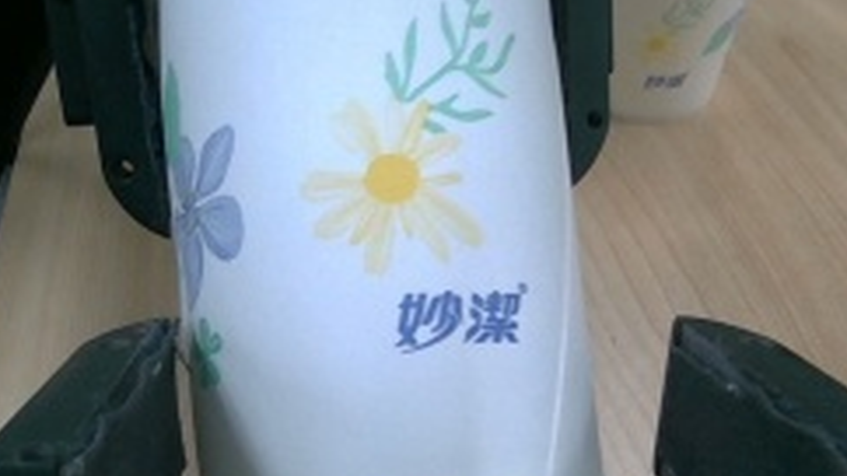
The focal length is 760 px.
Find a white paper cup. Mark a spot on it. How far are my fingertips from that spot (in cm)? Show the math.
Where the fingertips would meet: pixel (418, 386), depth: about 11.2 cm
White paper cup: pixel (369, 138), depth: about 8.0 cm
Ahead = object depth - fingertip depth = 8.0 - 11.2 = -3.2 cm
Right of the fingertips: about -0.8 cm
Down from the fingertips: about -2.8 cm
Total distance = sqrt(ahead^2 + right^2 + down^2) = sqrt((-3.2)^2 + (-0.8)^2 + (-2.8)^2) = 4.3 cm
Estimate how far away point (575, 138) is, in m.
0.13
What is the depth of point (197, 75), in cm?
9.7
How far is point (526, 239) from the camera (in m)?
0.09
